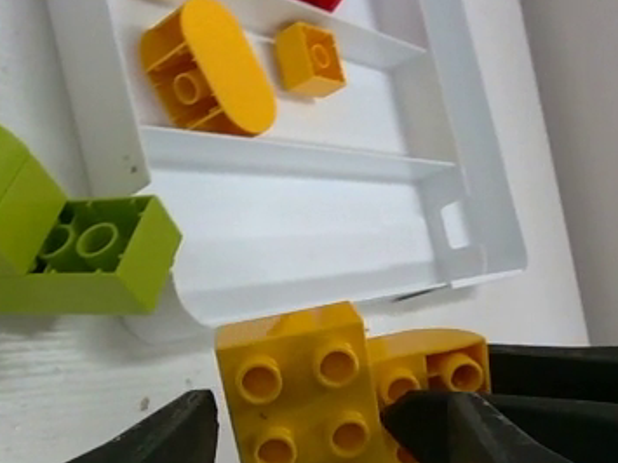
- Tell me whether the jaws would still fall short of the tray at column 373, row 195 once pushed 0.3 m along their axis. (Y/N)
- N
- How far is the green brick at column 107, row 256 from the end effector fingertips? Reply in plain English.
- 0.093 m.
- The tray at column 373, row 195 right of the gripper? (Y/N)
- Y
